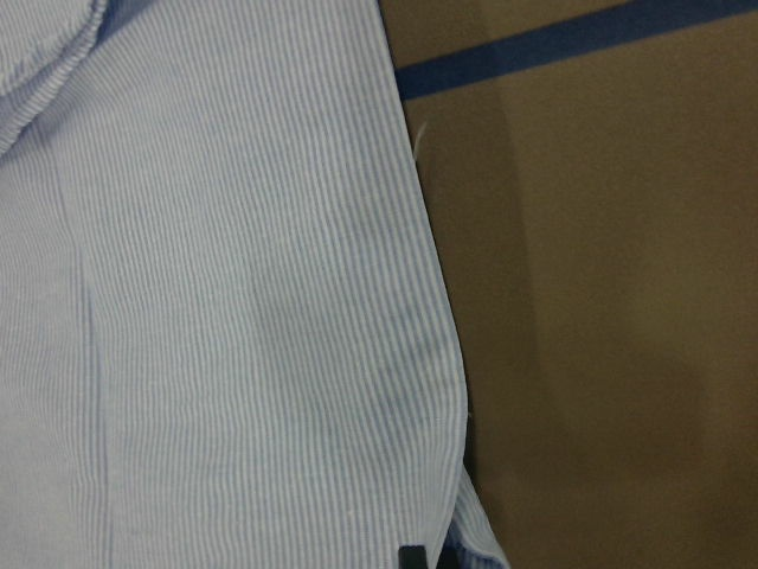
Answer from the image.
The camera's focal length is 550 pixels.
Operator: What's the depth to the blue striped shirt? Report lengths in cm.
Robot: Close to 20.1 cm.
